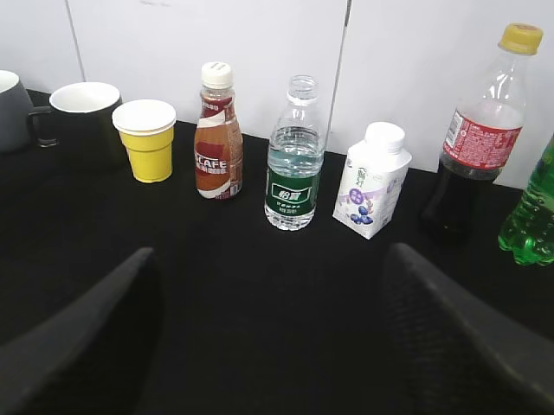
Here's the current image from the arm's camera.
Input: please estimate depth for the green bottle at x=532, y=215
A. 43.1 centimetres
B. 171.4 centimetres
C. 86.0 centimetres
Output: A
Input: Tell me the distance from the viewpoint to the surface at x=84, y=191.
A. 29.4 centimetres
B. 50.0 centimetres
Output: B
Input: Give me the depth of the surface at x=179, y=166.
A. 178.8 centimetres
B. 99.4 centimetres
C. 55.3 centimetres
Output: C
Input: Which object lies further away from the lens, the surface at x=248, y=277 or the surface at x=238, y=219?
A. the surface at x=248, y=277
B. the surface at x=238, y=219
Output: B
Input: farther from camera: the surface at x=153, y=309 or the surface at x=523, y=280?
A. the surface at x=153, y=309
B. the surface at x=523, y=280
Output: B
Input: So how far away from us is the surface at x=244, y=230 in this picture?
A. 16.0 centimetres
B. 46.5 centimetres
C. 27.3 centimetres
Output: B
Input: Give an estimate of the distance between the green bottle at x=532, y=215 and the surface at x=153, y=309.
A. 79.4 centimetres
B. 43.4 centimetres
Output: B
